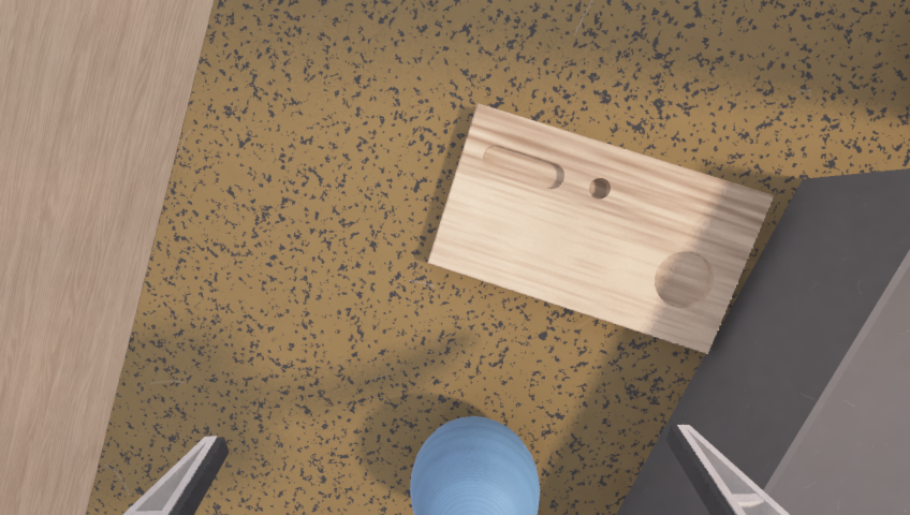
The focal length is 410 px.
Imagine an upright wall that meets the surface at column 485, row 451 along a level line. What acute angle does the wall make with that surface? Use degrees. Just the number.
27

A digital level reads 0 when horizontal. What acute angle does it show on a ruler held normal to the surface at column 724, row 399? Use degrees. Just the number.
0

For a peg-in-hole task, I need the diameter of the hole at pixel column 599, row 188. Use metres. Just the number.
0.008

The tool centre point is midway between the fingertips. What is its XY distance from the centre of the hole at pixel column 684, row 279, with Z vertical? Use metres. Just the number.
0.089

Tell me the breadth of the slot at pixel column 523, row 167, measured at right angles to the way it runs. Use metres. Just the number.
0.010

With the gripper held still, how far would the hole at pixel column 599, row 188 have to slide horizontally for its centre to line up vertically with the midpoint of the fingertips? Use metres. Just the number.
0.082

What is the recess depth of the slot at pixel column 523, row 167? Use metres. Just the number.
0.003

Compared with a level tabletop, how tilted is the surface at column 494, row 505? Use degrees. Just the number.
25

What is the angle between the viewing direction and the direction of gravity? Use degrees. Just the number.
8

